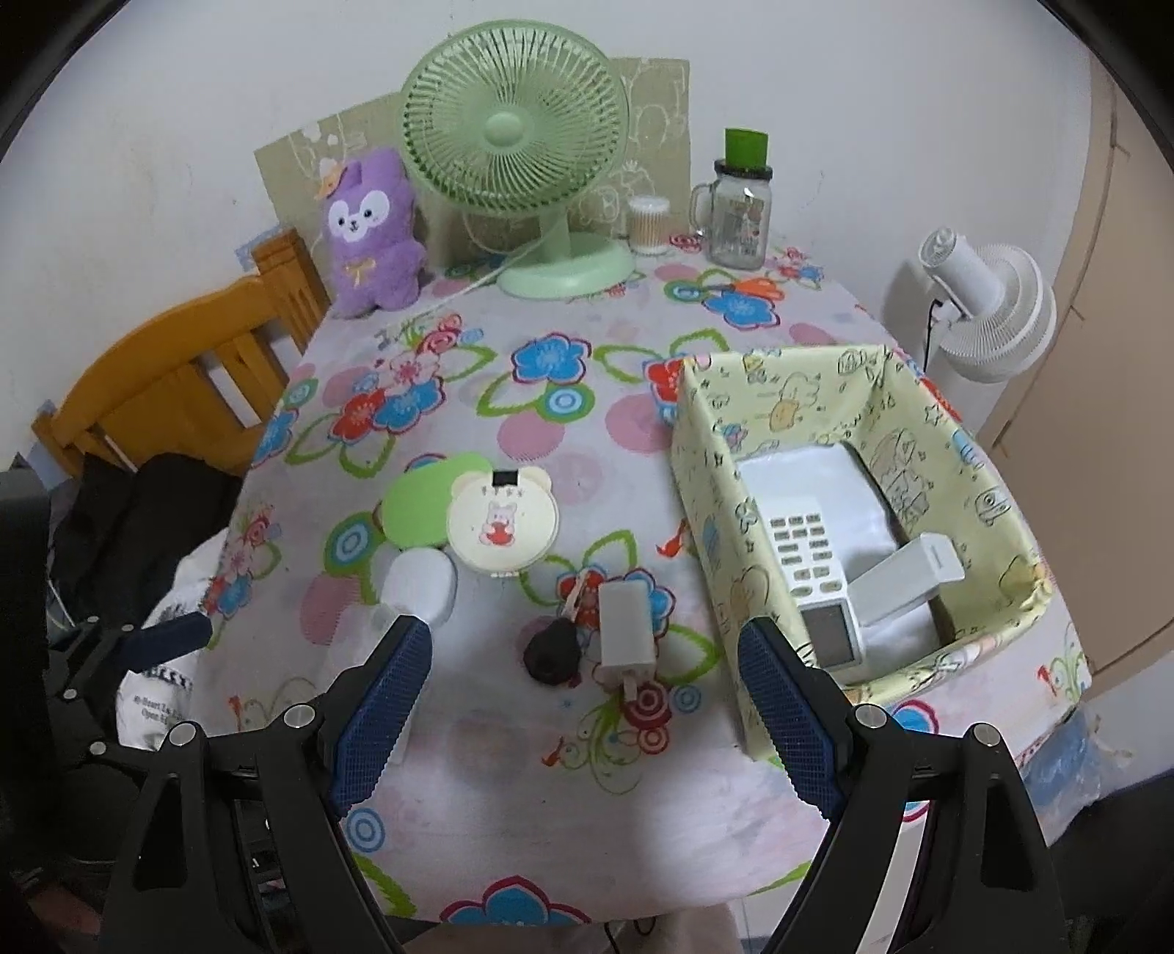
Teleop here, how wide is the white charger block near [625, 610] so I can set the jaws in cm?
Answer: 2.6 centimeters
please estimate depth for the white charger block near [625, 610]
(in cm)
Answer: 22.2 centimeters
